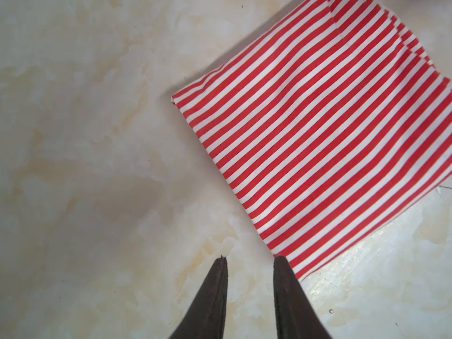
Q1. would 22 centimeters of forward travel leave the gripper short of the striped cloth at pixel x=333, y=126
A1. no

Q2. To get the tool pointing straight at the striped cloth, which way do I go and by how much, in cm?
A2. 7.6 to the right; 3.4 up

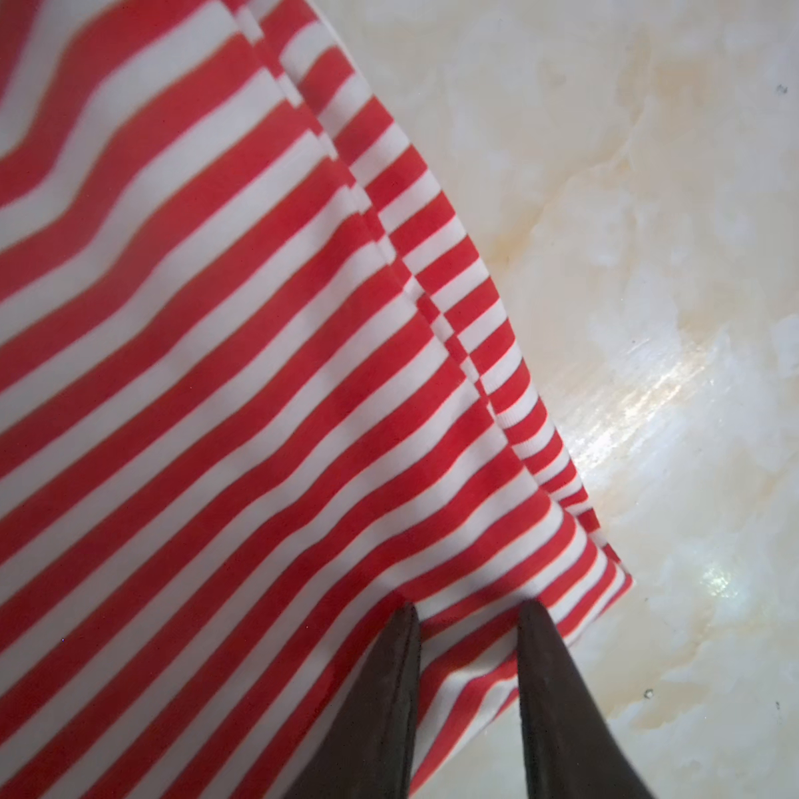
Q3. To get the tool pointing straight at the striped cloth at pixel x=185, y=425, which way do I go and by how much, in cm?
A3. 4.7 to the left; 4.8 up

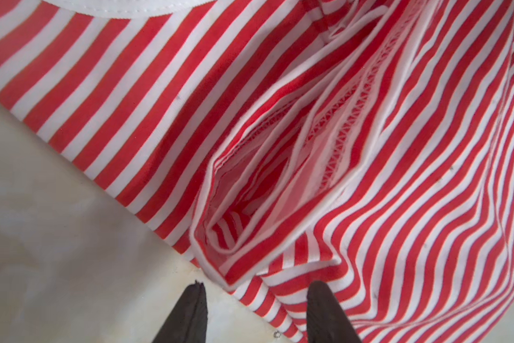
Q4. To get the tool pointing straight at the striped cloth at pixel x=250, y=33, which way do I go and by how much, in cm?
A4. 0.0 to the left; 6.4 up

